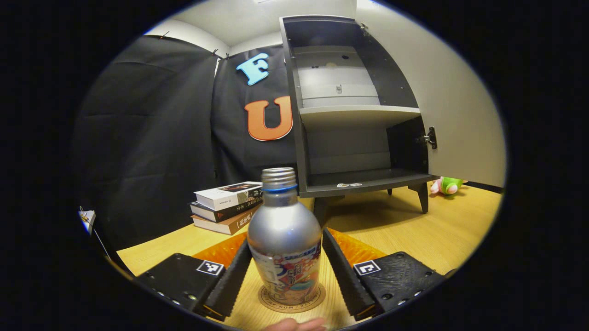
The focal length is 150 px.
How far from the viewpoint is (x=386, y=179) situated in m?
0.31

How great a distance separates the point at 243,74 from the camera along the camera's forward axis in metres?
0.80

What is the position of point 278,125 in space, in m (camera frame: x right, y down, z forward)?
(-0.083, -0.256, 0.766)

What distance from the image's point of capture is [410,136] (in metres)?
0.34

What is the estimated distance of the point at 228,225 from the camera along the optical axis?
32.6 cm

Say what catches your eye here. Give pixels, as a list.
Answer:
- round coaster [292, 308]

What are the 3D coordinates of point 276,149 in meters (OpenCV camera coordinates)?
(-0.091, -0.103, 0.769)

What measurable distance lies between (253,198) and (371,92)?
683 millimetres

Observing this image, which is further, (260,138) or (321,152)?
(260,138)

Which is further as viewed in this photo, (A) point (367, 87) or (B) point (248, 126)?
(B) point (248, 126)

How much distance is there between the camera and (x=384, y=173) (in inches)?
15.54

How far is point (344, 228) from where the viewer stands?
1.120ft

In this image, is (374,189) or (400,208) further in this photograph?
(400,208)

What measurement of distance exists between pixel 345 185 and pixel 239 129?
709mm

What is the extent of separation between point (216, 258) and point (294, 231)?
6.8 centimetres

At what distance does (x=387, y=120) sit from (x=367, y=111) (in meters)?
0.14

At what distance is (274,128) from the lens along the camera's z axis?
30.27 inches

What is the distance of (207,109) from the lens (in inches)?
29.73
